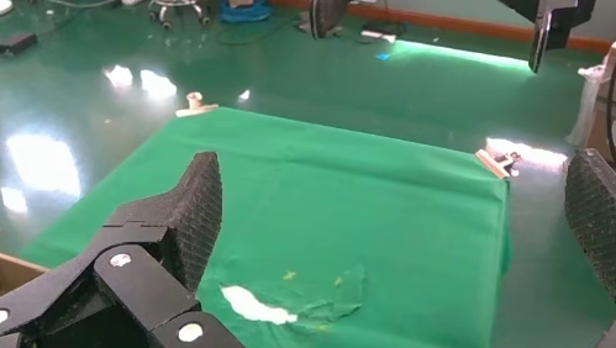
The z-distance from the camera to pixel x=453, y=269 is 0.67 m.
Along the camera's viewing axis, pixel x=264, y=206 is 0.78 m out.
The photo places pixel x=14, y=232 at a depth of 1.94 m.
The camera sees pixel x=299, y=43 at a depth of 3.12 m.
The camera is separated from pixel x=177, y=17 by 3.49 m.
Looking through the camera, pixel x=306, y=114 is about 2.49 m away.
